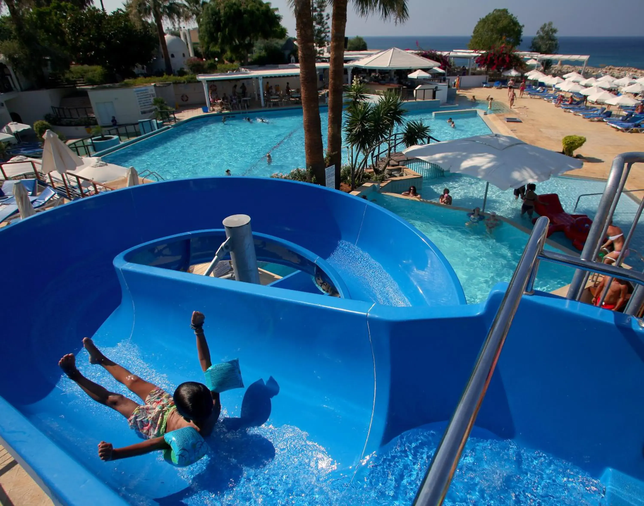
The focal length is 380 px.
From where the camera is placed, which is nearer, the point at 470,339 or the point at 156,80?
the point at 470,339

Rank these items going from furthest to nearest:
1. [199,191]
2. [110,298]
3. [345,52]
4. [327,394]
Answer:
[345,52], [199,191], [110,298], [327,394]

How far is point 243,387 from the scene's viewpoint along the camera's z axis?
4.13 meters

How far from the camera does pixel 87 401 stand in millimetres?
4324

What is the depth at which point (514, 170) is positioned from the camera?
28.4 ft

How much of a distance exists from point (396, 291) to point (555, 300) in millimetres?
3455

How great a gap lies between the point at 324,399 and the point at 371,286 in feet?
9.37

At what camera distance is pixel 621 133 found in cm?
1944

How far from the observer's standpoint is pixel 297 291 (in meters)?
3.92

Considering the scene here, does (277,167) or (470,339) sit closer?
(470,339)

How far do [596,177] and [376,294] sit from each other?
452 inches

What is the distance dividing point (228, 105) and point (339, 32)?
2018 centimetres

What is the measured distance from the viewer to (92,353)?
427cm

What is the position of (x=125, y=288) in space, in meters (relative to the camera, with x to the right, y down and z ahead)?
(-2.81, 0.51, 5.44)

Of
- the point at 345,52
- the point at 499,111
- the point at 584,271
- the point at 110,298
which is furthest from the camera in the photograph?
the point at 345,52

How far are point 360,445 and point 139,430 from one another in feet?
6.86

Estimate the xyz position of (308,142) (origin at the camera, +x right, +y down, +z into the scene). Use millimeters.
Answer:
(-388, -3103, 10680)

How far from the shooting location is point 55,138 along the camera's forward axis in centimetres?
1049

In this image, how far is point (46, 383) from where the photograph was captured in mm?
4672

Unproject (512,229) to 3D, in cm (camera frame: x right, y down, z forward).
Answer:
(459, -57, 917)

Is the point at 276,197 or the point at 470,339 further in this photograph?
the point at 276,197

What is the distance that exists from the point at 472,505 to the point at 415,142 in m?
11.7

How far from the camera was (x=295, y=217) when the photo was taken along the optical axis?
26.2 ft
